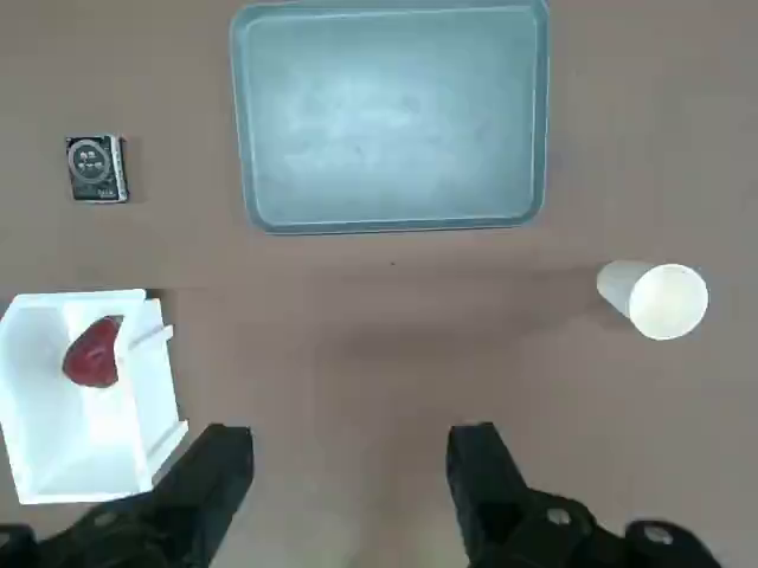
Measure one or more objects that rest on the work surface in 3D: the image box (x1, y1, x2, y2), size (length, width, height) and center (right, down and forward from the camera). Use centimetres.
- white cup: [597, 260, 708, 341], [7.6, 7.5, 10.1], [29.5, 0.9, 50.7] cm

